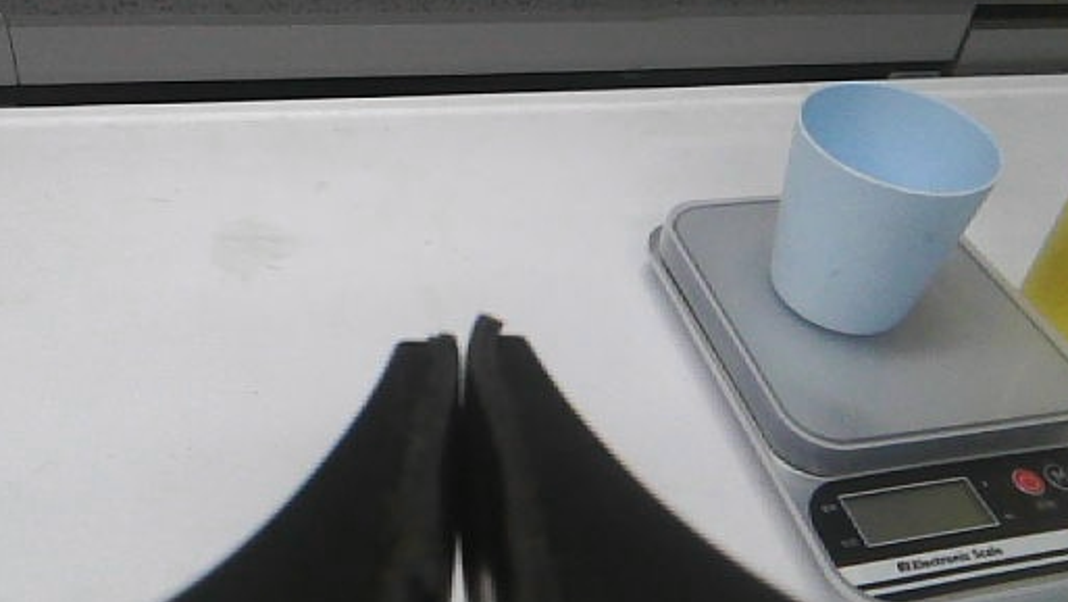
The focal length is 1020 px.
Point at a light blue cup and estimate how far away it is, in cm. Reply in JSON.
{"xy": [896, 209], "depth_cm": 36.6}
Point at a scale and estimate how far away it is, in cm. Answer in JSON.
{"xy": [942, 459], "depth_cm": 38.6}
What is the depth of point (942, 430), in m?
0.380
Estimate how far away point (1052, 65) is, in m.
0.707
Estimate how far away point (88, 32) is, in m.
0.555
